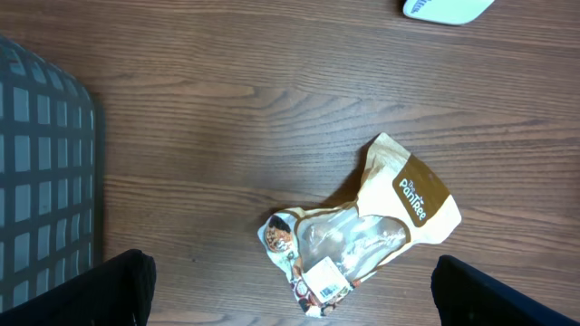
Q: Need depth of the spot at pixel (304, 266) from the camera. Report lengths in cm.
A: ~33.7 centimeters.
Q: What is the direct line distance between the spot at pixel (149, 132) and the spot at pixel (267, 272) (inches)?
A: ~8.8 inches.
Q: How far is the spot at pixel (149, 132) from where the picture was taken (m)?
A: ~0.353 meters.
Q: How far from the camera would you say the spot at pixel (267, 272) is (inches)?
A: ~14.4 inches.
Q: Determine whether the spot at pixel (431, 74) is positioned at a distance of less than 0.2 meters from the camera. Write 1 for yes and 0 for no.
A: 0
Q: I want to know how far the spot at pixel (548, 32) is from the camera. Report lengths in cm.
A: ~37.3 centimeters.
